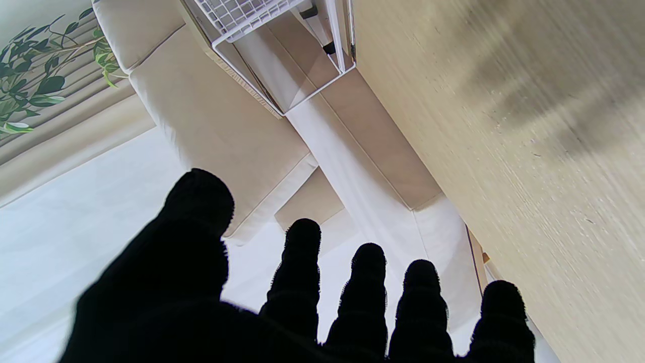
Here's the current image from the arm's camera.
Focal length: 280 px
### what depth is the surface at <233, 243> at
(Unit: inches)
20.7

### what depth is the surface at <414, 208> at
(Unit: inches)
20.4

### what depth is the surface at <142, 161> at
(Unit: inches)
22.3

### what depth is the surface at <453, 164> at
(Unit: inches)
11.7

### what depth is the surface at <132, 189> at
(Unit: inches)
22.1

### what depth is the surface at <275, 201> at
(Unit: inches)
21.0

